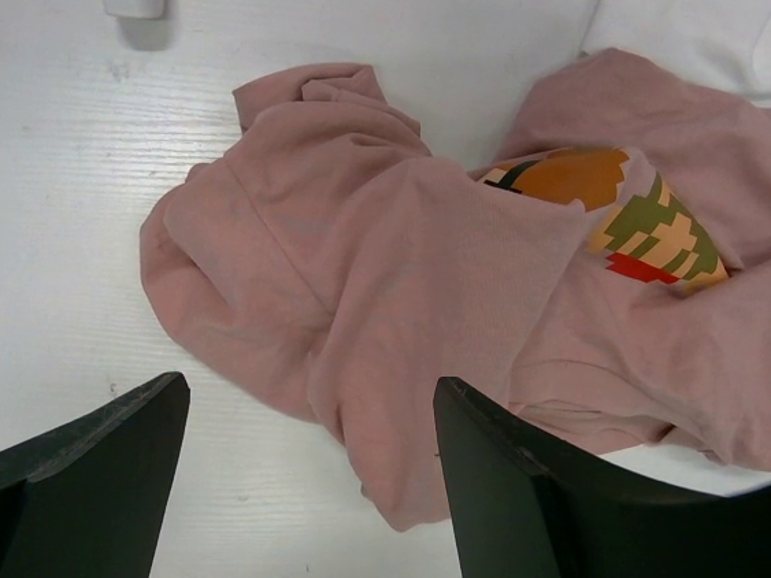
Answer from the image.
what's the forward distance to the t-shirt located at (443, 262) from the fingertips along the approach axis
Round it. About 8 cm.
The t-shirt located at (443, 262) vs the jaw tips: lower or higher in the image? Higher.
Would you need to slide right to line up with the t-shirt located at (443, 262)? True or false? True.
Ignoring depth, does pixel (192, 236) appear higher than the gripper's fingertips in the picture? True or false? True.
